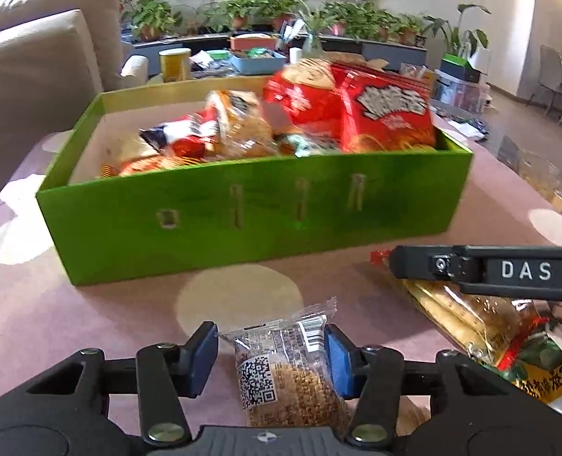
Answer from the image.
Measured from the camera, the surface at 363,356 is 0.108 m away.
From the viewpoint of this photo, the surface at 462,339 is 0.147 m away.
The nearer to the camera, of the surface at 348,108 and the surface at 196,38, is the surface at 348,108.
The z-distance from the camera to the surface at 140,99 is 0.308 m.
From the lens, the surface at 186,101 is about 0.324 m away.
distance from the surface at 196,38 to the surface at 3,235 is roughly 2.150 m
